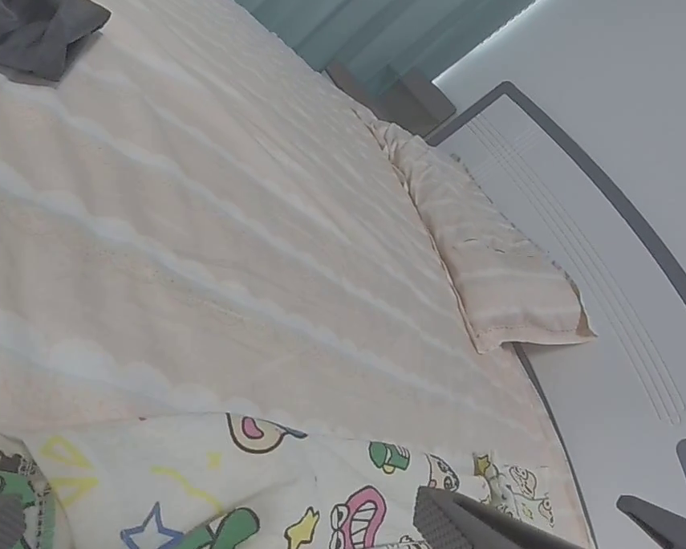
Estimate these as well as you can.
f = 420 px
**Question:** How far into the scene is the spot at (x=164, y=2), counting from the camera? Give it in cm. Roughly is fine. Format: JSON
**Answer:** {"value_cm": 48}

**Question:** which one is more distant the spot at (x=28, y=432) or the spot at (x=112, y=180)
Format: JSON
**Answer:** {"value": "spot at (x=112, y=180)"}

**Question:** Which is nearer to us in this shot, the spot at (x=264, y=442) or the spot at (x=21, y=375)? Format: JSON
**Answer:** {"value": "spot at (x=21, y=375)"}

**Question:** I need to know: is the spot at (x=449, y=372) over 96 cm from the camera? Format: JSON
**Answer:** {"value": false}

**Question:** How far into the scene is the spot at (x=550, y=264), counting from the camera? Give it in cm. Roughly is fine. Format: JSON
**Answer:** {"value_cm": 102}

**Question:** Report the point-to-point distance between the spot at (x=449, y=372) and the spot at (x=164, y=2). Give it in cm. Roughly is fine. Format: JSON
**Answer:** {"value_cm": 62}

